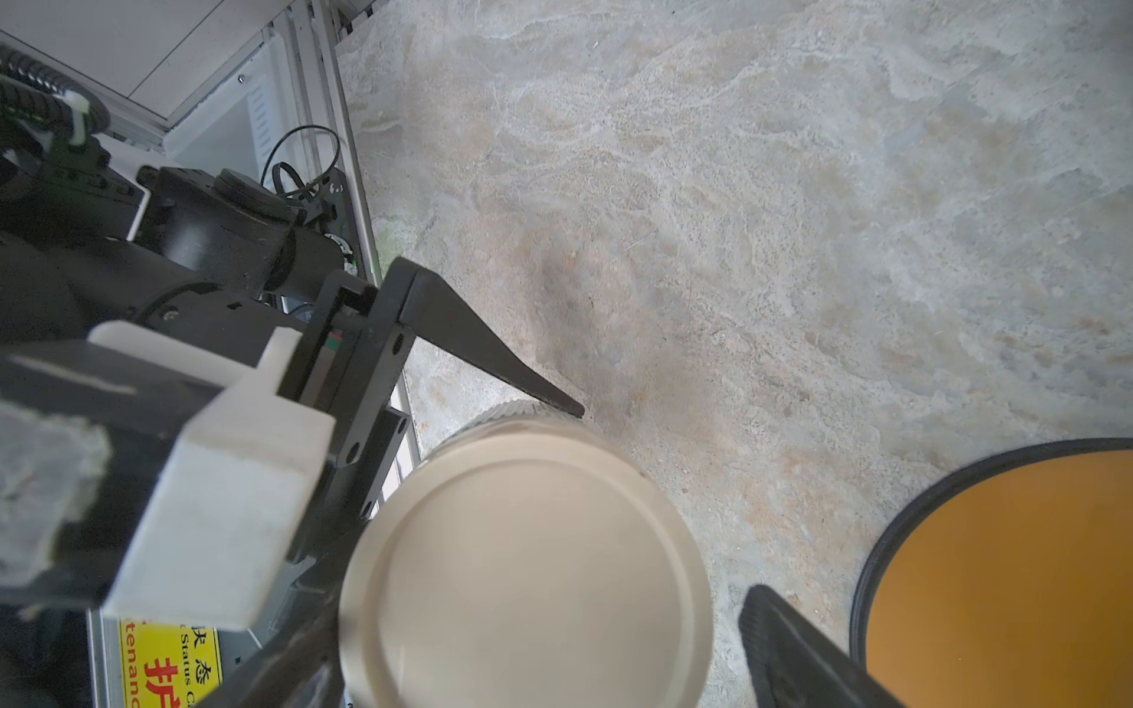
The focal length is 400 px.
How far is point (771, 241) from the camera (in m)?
0.274
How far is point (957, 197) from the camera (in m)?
0.240
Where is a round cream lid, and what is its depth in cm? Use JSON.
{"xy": [525, 588], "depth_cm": 8.2}
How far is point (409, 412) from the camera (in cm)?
37.1
